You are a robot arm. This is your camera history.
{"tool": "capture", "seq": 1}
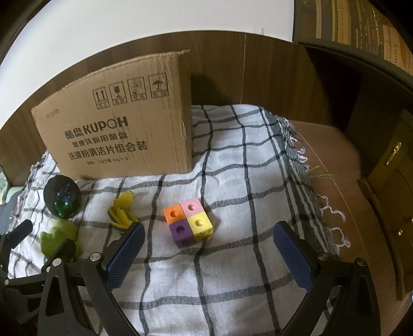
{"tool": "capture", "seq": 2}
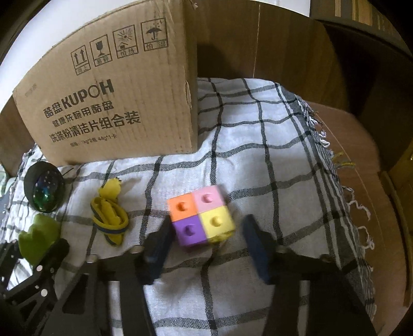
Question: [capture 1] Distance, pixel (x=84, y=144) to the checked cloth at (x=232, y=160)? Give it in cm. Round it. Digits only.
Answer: 20

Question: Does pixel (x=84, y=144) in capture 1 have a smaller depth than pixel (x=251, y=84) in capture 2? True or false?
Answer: true

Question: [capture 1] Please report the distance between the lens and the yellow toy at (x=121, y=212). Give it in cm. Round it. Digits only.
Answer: 16

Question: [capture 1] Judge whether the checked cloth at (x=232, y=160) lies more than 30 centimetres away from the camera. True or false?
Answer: false

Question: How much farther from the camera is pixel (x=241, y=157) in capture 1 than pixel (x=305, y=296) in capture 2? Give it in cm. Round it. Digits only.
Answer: 15

